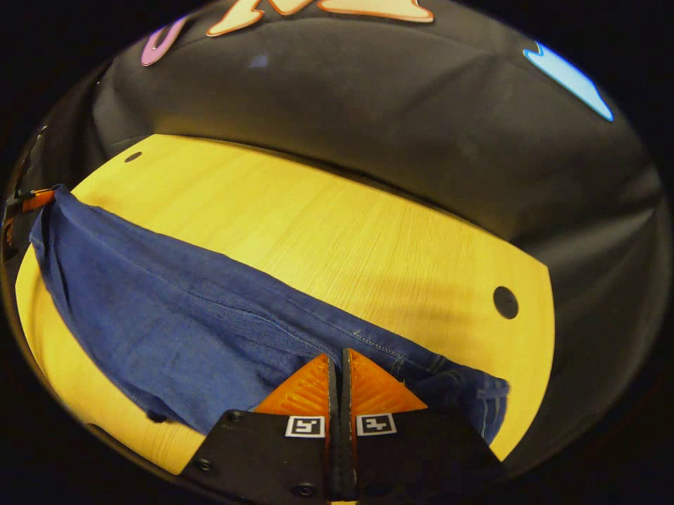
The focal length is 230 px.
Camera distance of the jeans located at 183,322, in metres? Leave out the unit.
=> 0.169
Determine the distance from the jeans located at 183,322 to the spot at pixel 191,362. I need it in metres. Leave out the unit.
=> 0.045
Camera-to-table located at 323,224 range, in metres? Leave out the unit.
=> 0.284
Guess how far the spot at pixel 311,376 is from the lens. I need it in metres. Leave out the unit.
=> 0.105
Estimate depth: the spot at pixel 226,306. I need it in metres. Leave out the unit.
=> 0.186
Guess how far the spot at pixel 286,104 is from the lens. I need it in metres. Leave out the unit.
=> 0.269
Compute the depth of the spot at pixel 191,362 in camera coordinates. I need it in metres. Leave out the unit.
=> 0.147
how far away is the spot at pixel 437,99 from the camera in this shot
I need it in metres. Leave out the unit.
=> 0.183
